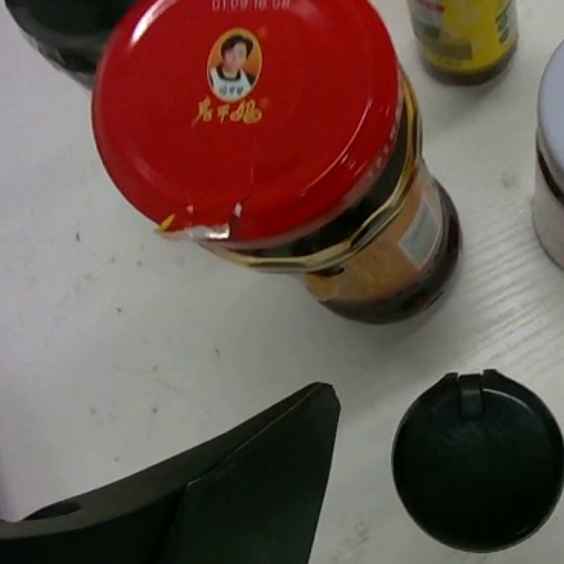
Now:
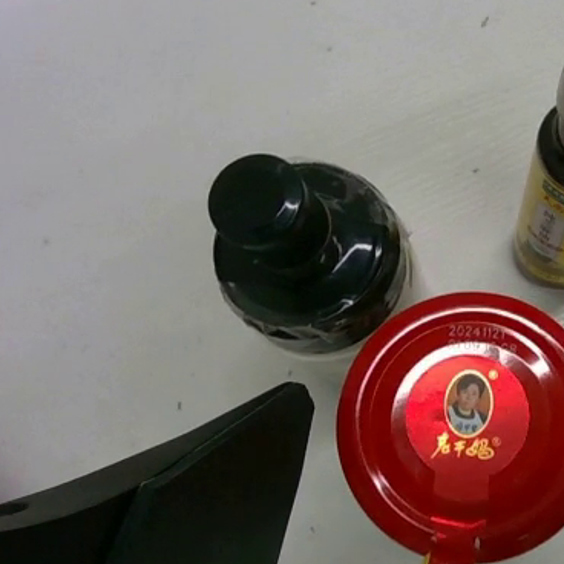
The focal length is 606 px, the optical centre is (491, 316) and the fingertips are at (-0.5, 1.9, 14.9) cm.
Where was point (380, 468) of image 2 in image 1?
[137, 148]
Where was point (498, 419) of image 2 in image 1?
[268, 77]
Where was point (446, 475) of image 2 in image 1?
[207, 144]
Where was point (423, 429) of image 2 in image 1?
[183, 98]
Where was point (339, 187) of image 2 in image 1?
out of view
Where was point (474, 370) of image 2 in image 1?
[241, 28]
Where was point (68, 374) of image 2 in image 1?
out of view
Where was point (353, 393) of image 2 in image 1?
[110, 72]
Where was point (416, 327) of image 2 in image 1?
out of view
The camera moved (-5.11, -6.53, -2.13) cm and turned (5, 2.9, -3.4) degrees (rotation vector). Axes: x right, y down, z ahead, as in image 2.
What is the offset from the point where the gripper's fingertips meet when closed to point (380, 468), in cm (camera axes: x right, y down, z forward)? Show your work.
In image 1: (137, 148)
Lens distortion: small
Without the rotation = (137, 148) rotated by (-5, -2.9, 3.4) degrees = (112, 178)
Parallax in y = 178 - 468 = -290 px
Pixels from centre = 178 - 316 = -138 px
Depth = (focal length * move down - pixels from centre * move ahead) / parallax = (606 * (-6.53) - (-138) * (-2.13)) / (-290) = (-3957.18 - 293.94) / (-290) = -4251.12 / (-290) = 14.7 cm
Right of the camera = (x - centre x) * depth / focal length = (380 - 491) * 14.7 / 606 = -2.7 cm
Down from the camera = (y - centre y) * depth / focal length = (468 - 316) * 14.7 / 606 = 3.7 cm
From the fingertips = (right, down, depth) - fingertips = (-2.7, 3.7, 14.7) - (-0.5, 1.9, 14.9) = (-2.2, 1.8, -0.2) cm
Between the fingers? maybe
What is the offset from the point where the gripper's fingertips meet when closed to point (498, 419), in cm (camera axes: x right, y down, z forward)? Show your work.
In image 1: (268, 77)
Lens distortion: small
Without the rotation = (268, 77) rotated by (-5, -2.9, 3.4) degrees = (253, 119)
Parallax in y = 119 - 419 = -300 px
Pixels from centre = 119 - 316 = -197 px
Depth = (focal length * move down - pixels from centre * move ahead) / parallax = (606 * (-6.53) - (-197) * (-2.13)) / (-300) = (-3957.18 - 419.61) / (-300) = -4376.79 / (-300) = 14.6 cm
Right of the camera = (x - centre x) * depth / focal length = (498 - 491) * 14.6 / 606 = 0.2 cm
Down from the camera = (y - centre y) * depth / focal length = (419 - 316) * 14.6 / 606 = 2.5 cm
From the fingertips = (right, down, depth) - fingertips = (0.2, 2.5, 14.6) - (-0.5, 1.9, 14.9) = (0.7, 0.6, -0.3) cm
Between the fingers? yes
